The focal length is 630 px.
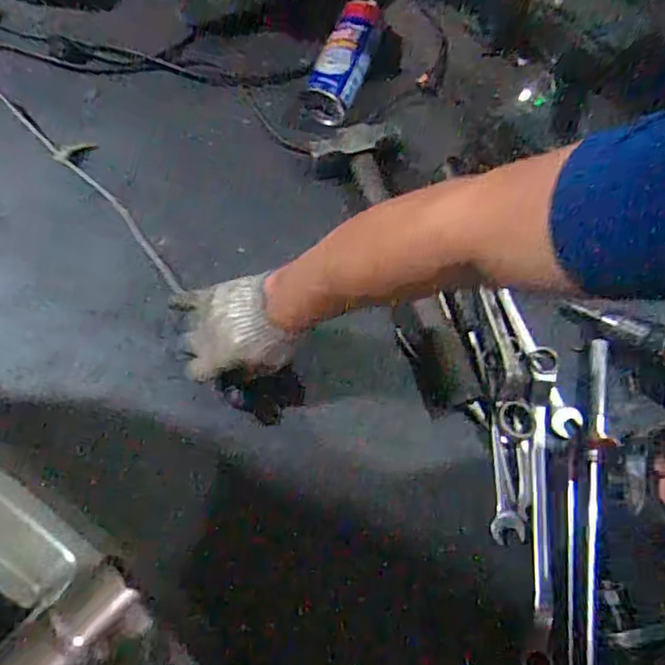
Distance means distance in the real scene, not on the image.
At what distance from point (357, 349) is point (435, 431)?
12.9cm

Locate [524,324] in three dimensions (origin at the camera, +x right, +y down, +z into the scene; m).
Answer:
(0.214, -0.009, 0.703)

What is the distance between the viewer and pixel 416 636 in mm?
649

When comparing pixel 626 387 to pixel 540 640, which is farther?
pixel 626 387

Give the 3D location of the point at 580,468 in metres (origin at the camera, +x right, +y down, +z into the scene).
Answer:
(0.269, 0.148, 0.686)

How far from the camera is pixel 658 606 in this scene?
62.4cm

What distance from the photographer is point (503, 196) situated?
0.632 meters

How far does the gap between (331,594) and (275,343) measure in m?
0.273

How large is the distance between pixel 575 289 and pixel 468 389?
0.158 metres

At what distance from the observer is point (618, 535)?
64.8 centimetres

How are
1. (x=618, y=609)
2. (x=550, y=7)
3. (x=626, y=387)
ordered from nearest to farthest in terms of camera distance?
(x=550, y=7) < (x=618, y=609) < (x=626, y=387)

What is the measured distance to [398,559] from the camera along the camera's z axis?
684mm

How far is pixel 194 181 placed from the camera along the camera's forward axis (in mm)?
774

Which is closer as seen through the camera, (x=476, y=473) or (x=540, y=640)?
(x=540, y=640)

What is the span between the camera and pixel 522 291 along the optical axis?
688mm

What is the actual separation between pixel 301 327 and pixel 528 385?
0.266 meters

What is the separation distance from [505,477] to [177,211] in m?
0.506

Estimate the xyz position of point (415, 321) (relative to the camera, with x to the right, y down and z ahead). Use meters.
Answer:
(0.092, -0.012, 0.693)

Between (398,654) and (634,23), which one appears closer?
(634,23)

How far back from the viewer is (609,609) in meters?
0.633

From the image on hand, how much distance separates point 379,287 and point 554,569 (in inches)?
13.62

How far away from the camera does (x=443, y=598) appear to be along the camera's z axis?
66.3 centimetres

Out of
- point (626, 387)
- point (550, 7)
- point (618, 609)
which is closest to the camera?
point (550, 7)
